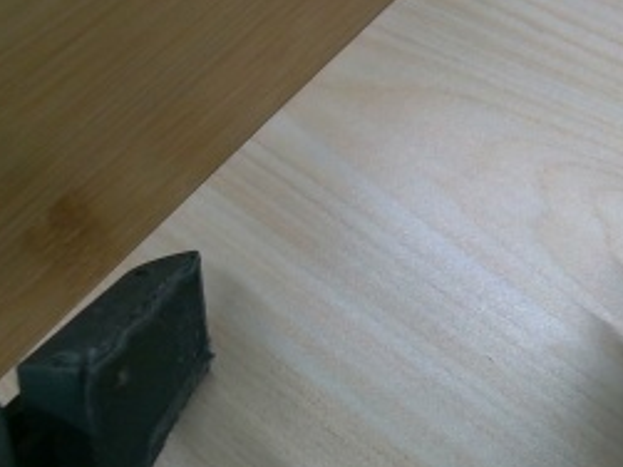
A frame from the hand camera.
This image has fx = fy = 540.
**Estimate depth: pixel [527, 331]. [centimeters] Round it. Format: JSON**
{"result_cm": 10}

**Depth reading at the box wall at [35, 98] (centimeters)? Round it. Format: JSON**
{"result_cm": 9}

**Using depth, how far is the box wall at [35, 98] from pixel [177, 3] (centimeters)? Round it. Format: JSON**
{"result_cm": 3}

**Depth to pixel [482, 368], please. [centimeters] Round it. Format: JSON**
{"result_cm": 10}

